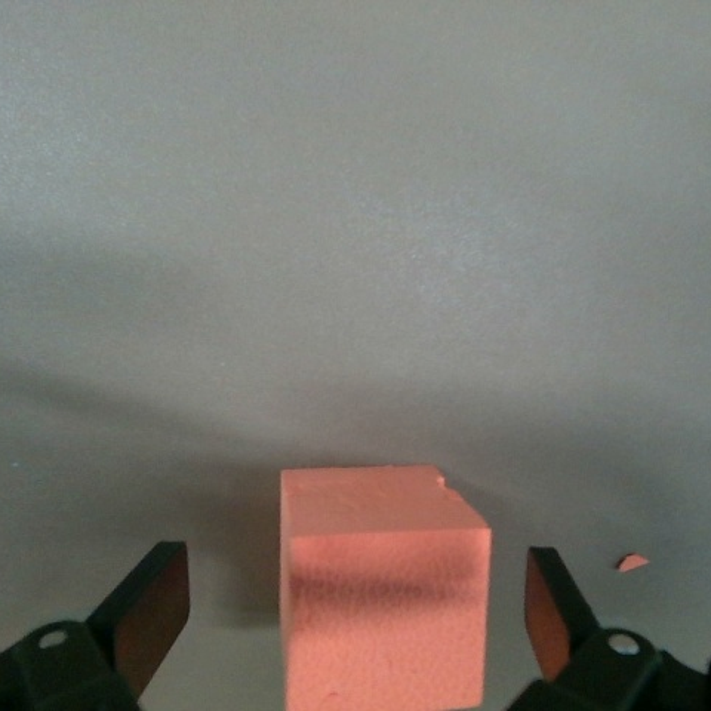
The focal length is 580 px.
Depth aside, aligning with the orange block at (384, 548) needs a move of 8 millimetres right and 14 millimetres up.
